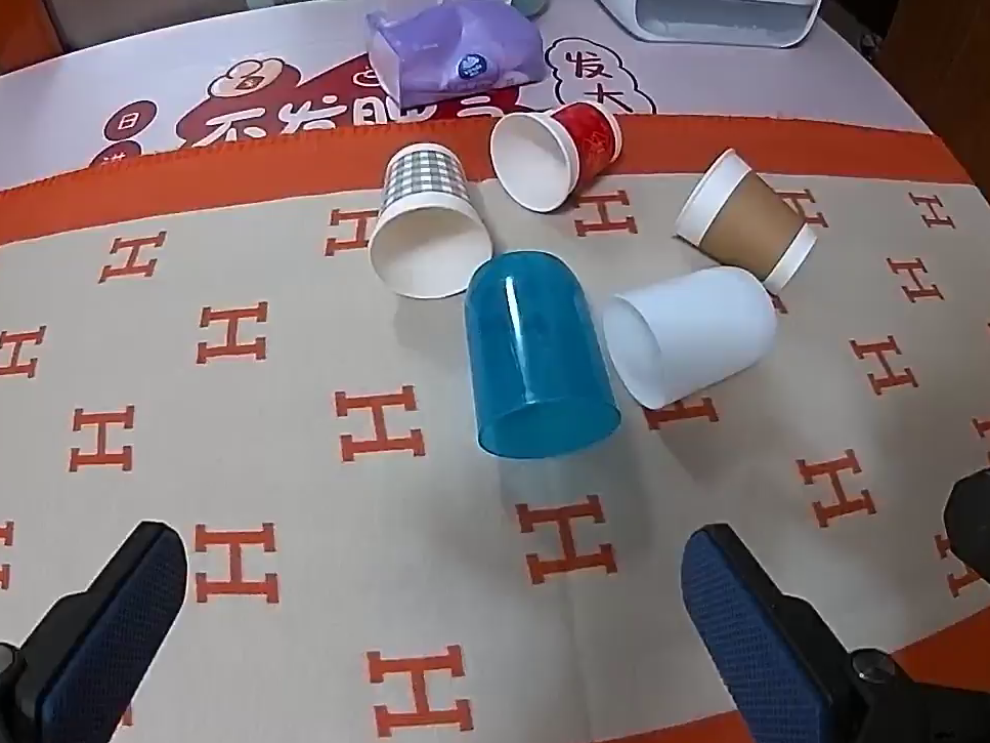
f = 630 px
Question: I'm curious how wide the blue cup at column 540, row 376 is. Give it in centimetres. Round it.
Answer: about 7 centimetres

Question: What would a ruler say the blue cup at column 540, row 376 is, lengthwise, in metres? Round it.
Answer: about 0.11 metres

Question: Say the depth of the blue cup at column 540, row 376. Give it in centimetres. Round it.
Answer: about 30 centimetres

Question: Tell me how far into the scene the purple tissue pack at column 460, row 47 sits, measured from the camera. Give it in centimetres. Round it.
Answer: about 49 centimetres

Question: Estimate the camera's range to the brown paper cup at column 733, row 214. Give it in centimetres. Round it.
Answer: about 36 centimetres

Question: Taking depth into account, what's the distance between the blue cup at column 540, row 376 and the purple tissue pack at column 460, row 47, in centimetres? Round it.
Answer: about 33 centimetres

